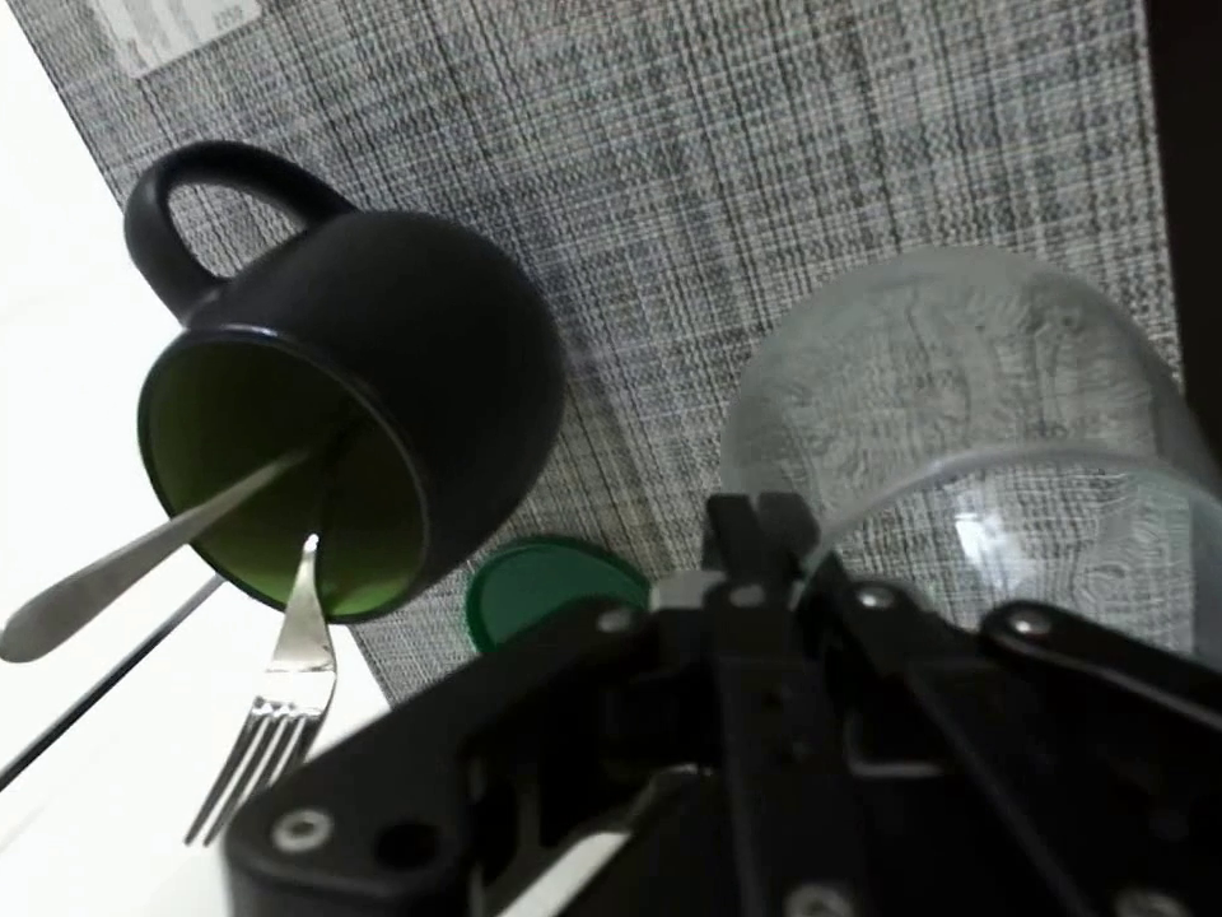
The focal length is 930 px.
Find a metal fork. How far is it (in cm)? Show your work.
Pixel: (298, 683)
Endpoints: (257, 691), (322, 718)
Size in pixels = √((322 − 257)² + (718 − 691)²) = 70 px
Actual size ≈ 1.8 cm
Distance from the camera = focal length × actual size ÷ size in pixels = 930 × 1.8 ÷ 70 = 23.9 cm
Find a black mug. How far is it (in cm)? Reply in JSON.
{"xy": [377, 333], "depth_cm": 22.8}
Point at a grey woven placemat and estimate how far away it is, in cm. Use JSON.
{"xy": [705, 150], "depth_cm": 27.3}
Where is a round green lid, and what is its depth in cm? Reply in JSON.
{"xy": [546, 571], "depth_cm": 36.8}
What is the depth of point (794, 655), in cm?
10.9
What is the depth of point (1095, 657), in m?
0.113
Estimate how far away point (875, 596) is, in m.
0.129
